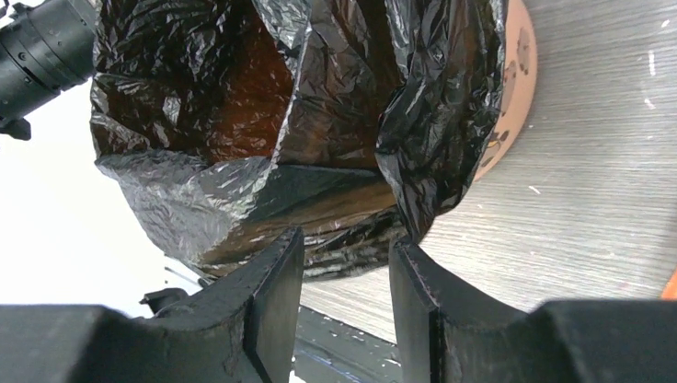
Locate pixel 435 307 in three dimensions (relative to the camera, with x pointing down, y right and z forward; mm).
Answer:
(22, 18, 75)

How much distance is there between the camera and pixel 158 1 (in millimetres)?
294

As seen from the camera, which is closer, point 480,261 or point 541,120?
point 541,120

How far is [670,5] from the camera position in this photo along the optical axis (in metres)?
0.246

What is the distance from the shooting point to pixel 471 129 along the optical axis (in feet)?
0.496

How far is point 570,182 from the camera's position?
294 mm

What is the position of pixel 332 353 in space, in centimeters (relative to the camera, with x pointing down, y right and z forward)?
(20.2, -0.7, 49.8)

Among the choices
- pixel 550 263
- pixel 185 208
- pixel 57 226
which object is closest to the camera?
pixel 185 208

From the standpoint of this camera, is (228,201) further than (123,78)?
No

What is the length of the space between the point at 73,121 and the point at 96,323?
0.822 m

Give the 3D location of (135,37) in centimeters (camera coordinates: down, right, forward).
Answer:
(-11.1, -14.6, 28.9)

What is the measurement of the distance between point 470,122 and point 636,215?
0.200 meters

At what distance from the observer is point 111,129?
272mm

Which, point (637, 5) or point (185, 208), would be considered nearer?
point (185, 208)

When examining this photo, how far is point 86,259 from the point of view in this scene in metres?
0.752

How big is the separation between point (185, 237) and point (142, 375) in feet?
0.541

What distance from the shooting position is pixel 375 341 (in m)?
0.446

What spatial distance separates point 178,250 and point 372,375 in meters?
0.325

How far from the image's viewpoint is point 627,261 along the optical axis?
0.271 metres

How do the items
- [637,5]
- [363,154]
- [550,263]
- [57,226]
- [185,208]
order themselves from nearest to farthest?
[363,154] < [185,208] < [637,5] < [550,263] < [57,226]

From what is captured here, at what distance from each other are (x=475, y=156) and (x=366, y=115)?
4.6 centimetres

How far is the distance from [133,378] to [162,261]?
0.894m

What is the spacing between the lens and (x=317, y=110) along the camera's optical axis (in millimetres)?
139
